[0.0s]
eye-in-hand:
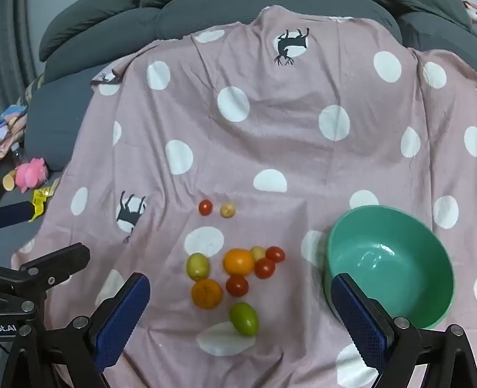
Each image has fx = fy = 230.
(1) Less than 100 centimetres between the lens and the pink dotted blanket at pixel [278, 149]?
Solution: yep
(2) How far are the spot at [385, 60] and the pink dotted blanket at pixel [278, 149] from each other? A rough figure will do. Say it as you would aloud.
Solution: thirty centimetres
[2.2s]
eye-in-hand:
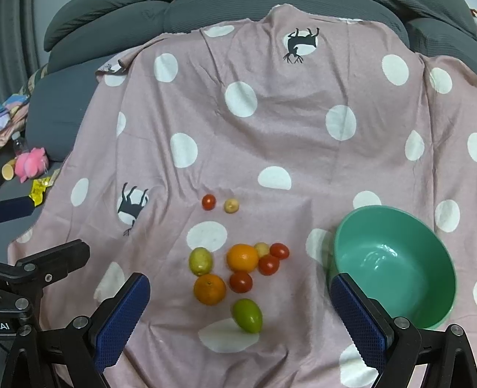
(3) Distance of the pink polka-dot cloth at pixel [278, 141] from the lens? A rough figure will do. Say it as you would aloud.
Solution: forty-four centimetres
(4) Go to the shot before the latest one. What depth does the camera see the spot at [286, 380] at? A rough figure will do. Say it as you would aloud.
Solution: eighteen centimetres
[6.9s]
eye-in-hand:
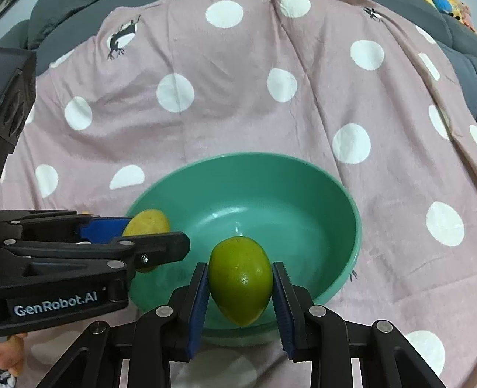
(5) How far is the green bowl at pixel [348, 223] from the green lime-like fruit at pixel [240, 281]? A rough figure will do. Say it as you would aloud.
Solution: twelve centimetres
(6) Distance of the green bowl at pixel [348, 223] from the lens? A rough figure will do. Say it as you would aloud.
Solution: seventeen centimetres
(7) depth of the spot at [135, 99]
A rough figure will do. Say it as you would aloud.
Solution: thirty-five centimetres
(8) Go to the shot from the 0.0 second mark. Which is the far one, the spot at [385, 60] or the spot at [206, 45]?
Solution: the spot at [206, 45]
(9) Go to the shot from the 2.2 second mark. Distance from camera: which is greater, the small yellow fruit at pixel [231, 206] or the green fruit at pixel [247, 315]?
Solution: the small yellow fruit
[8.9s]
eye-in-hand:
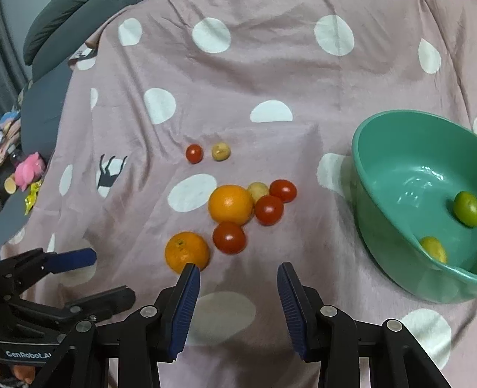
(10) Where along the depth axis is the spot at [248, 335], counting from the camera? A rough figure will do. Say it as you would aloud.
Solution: twelve centimetres
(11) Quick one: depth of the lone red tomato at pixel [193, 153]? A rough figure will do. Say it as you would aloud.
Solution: thirty-four centimetres
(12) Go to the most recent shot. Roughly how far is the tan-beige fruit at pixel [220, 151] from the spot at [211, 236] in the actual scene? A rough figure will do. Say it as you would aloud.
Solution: fourteen centimetres
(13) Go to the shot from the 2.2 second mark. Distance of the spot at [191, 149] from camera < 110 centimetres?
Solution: yep
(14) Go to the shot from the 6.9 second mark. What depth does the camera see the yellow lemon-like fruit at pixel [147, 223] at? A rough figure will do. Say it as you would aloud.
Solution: fourteen centimetres
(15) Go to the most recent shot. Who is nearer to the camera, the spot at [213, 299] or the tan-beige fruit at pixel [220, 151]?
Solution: the spot at [213, 299]
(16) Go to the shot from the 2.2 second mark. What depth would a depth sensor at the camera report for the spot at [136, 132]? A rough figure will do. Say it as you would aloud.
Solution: forty-three centimetres
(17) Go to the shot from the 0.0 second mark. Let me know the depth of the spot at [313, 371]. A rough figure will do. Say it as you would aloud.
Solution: nineteen centimetres
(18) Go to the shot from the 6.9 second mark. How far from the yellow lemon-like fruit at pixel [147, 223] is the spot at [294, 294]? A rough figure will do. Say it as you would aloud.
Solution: ten centimetres
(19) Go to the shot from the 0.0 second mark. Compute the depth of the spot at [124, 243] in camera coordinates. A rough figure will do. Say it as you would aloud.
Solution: thirty-eight centimetres
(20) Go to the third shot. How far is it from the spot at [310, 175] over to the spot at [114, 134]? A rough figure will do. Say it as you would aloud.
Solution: thirty-five centimetres
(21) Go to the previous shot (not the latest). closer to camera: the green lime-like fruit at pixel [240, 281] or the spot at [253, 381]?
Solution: the green lime-like fruit at pixel [240, 281]
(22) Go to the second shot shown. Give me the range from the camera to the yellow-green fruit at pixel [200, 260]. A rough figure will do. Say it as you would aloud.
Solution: thirty centimetres
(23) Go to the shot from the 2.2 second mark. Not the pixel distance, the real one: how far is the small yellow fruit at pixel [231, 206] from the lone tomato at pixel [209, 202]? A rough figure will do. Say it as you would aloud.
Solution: four centimetres
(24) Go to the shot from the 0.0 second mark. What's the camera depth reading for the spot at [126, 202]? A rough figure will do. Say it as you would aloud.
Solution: forty-one centimetres
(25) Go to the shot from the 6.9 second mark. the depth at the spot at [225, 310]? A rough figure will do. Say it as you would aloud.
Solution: ten centimetres
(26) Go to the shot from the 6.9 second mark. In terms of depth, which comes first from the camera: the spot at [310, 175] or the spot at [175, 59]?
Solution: the spot at [310, 175]
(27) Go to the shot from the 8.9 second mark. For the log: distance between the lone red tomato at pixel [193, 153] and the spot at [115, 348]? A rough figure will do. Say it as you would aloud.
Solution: thirty centimetres
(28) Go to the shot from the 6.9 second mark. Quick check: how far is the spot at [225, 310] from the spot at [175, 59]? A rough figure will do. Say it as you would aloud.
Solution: thirty-nine centimetres
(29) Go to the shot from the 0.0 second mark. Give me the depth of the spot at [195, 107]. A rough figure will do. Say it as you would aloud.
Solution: forty-five centimetres
